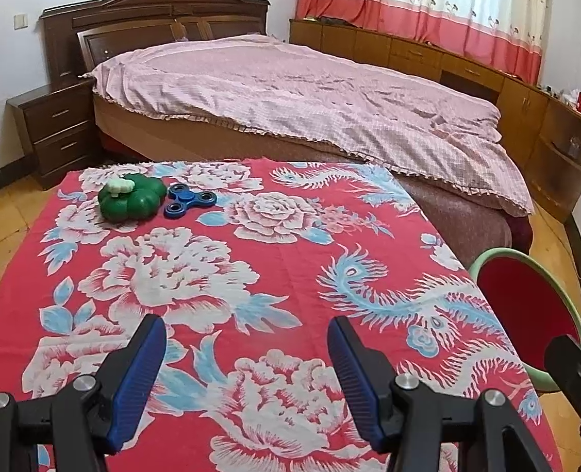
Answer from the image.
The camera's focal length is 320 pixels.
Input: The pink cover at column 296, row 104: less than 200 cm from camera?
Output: yes
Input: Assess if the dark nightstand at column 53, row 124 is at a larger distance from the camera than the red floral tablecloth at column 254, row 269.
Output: yes
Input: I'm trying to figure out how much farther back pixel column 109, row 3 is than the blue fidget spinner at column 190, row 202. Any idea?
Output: My estimate is 91.9 cm.
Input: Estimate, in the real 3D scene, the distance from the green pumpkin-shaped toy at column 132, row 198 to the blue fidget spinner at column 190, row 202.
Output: Straight line: 7.6 cm.
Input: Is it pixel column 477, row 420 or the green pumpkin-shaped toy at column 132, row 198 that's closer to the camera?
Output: Pixel column 477, row 420 is the nearer one.
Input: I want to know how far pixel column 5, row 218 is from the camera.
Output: Somewhere near 109.7 cm.
